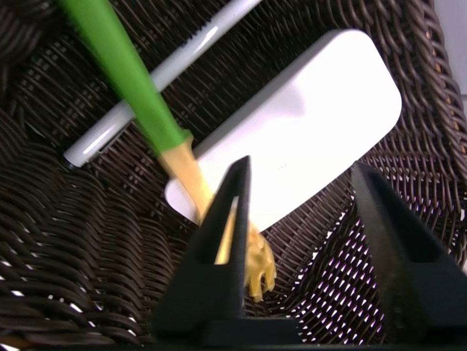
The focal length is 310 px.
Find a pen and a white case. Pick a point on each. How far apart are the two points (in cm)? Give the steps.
Pen: pixel (107, 126), depth ≈ 15.3 cm
White case: pixel (306, 121), depth ≈ 15.1 cm
Gap across the image ≈ 9.7 cm
Depth gap = 15.3 − 15.1 = 0.2 cm
Straight-line distance = √(gap across the image² + depth gap²) = √(9.7² + 0.2²) = 9.7 cm
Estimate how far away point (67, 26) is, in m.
0.147
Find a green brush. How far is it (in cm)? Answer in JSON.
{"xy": [126, 77], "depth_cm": 13.8}
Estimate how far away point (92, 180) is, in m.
0.164
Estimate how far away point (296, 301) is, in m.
0.261
